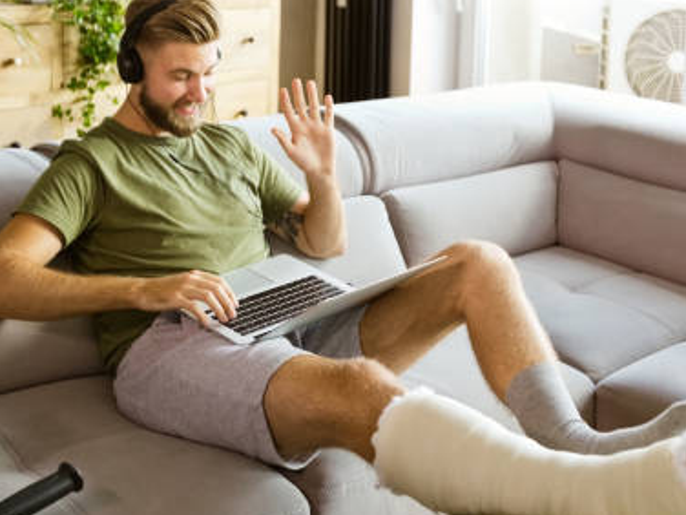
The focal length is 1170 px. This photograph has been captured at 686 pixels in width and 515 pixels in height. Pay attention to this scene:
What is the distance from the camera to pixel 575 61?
4.17 meters

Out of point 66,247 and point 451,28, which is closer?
point 66,247

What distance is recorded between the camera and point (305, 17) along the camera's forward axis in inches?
188

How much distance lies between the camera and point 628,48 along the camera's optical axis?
155 inches

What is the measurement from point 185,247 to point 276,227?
0.31 m

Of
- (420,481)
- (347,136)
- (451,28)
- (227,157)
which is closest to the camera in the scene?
(420,481)

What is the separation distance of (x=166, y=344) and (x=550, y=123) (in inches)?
60.2

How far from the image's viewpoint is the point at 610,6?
399 centimetres

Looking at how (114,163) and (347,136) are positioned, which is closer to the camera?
(114,163)

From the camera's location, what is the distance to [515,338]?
75.9 inches

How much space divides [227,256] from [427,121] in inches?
34.0

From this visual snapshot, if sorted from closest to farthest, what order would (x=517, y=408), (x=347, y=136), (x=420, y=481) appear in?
(x=420, y=481) < (x=517, y=408) < (x=347, y=136)

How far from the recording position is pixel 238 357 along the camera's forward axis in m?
1.90

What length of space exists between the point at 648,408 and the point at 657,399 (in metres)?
0.03

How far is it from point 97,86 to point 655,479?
108 inches

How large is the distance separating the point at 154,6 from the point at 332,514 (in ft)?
3.14

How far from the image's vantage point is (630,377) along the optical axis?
2.30 meters

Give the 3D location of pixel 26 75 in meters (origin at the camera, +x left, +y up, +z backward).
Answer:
(0.97, 0.56, -3.60)

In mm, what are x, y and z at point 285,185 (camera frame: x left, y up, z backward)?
(115, 144, -2336)

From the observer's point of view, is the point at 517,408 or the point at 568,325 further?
the point at 568,325

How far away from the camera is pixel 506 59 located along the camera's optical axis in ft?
14.6

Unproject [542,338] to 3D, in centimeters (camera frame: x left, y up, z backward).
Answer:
(-33, -14, -194)

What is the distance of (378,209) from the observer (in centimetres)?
263
